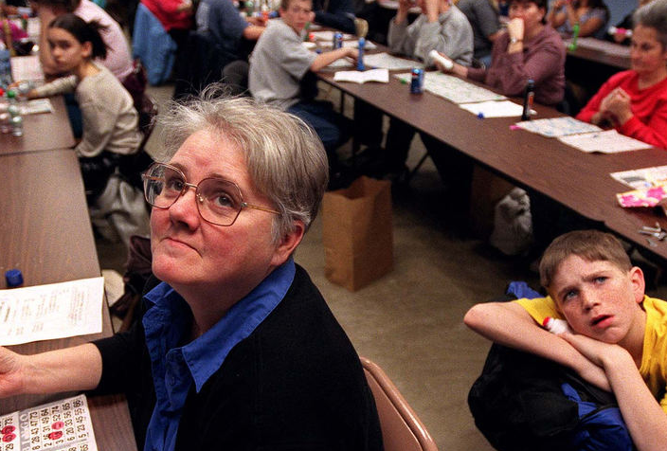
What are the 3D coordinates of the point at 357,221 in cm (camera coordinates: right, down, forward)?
(12, -2, 288)

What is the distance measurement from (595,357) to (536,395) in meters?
0.16

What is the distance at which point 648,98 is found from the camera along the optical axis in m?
2.71

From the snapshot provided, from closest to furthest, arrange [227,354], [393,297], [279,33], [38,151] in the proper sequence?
[227,354] → [38,151] → [393,297] → [279,33]

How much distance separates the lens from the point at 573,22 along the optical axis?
5.96 m

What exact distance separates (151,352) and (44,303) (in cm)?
45

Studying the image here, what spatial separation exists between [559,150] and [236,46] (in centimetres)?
337

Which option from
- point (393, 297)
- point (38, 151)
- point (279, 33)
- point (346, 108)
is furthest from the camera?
point (346, 108)

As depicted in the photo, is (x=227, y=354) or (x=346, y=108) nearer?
(x=227, y=354)

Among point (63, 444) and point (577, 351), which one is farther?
point (577, 351)

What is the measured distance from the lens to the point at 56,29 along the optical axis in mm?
2965

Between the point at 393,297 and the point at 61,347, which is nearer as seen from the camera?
the point at 61,347

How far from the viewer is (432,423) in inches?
85.5

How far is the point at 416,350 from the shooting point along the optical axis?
2.59m

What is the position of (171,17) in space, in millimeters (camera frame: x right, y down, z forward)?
(-1585, -2049, 6162)

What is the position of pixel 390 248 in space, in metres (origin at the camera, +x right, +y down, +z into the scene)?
(0.31, 0.13, 3.15)

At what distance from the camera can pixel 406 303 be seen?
2934 millimetres

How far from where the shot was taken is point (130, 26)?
8.68 metres

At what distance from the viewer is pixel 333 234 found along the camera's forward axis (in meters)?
2.98

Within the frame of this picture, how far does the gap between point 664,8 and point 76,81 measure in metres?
2.78

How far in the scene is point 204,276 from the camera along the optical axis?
97 cm

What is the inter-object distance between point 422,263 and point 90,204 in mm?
1734

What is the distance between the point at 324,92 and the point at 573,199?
4.88 m
